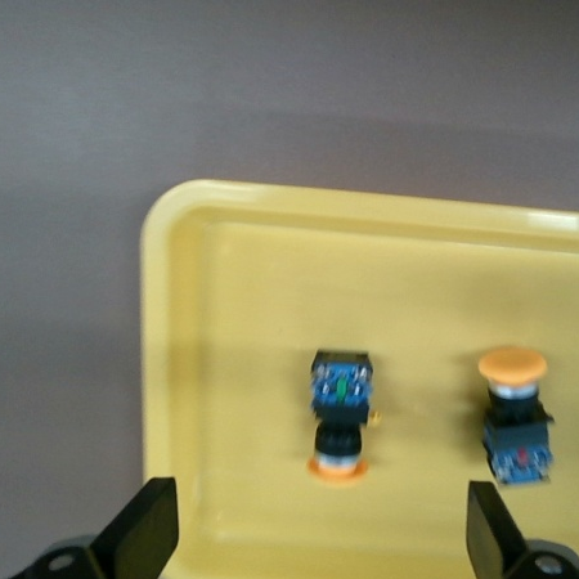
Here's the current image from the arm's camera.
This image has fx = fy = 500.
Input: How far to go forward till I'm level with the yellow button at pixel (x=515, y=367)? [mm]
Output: 126
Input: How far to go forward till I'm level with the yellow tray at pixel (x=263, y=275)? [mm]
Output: 147
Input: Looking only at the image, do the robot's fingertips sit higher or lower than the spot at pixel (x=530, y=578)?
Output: Higher.
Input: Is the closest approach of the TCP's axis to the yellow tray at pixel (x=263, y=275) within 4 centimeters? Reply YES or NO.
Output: NO.
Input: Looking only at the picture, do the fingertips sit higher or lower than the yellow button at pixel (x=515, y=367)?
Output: Lower.
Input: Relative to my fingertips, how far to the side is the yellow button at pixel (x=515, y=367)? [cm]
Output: right 10.2
